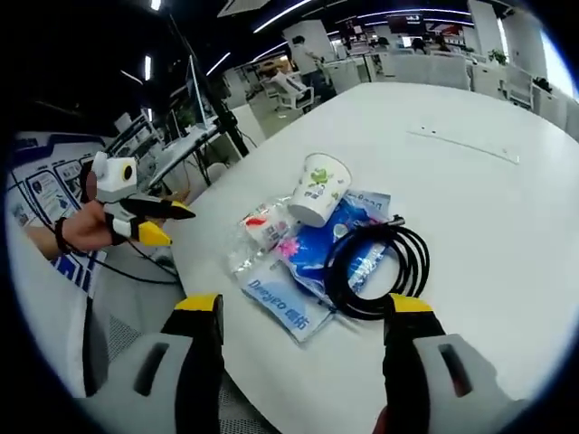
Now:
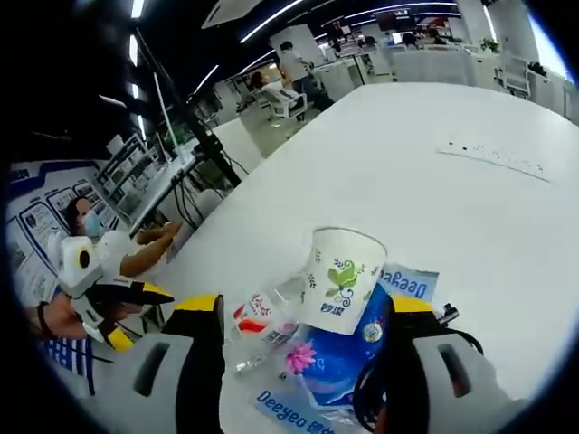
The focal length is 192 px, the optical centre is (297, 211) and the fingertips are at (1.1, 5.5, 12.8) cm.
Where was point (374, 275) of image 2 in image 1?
[340, 184]
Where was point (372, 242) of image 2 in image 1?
[340, 165]
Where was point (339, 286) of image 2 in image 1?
[316, 182]
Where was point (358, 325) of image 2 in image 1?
[330, 219]
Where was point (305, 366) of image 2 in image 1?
[291, 254]
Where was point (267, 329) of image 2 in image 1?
[266, 223]
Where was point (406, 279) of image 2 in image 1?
[366, 199]
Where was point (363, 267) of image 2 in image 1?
[332, 175]
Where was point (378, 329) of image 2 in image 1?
[345, 229]
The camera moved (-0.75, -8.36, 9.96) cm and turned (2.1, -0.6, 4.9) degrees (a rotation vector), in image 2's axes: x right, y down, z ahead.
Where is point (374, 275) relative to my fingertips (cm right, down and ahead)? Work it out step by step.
Same point in image 1: (340, 184)
Lens distortion: too large to triangulate
Estimated depth ≈ 13.9 cm
Right of the camera ≈ 6.2 cm
Down from the camera ≈ 5.1 cm
Offset = (right, down, depth) − fingertips = (6.2, 5.1, 13.9) − (1.1, 5.5, 12.8) = (5.1, -0.4, 1.1) cm
Between the fingers? no
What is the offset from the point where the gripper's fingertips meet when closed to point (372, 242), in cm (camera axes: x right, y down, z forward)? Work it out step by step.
Same point in image 1: (340, 165)
Lens distortion: too large to triangulate
Estimated depth ≈ 14.3 cm
Right of the camera ≈ 5.9 cm
Down from the camera ≈ 2.5 cm
Offset = (right, down, depth) − fingertips = (5.9, 2.5, 14.3) − (1.1, 5.5, 12.8) = (4.8, -3.0, 1.5) cm
Between the fingers? no
